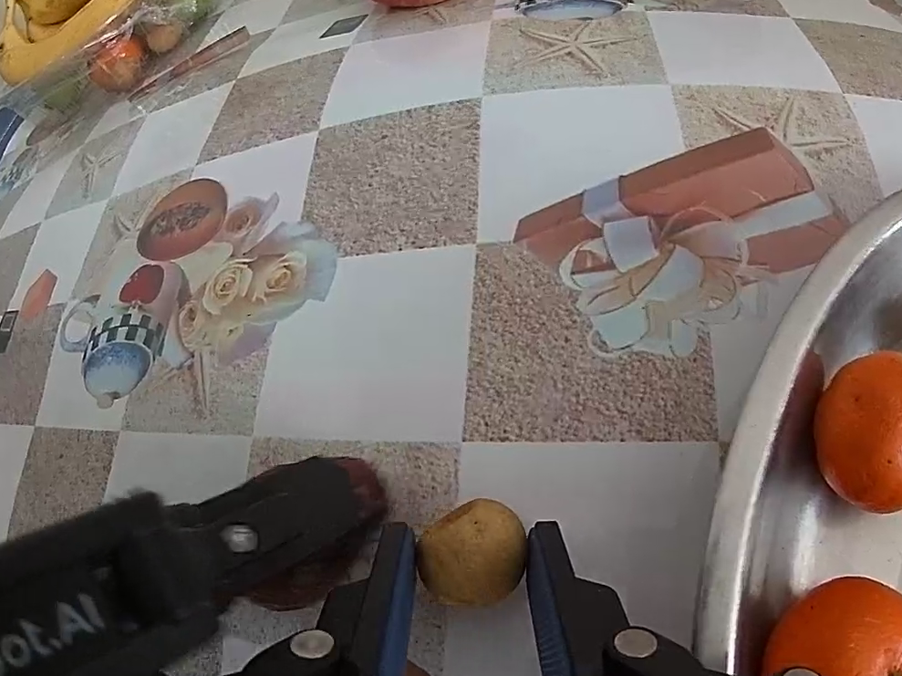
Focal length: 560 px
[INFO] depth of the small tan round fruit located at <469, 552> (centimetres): 11.2
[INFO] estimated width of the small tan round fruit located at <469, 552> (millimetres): 24
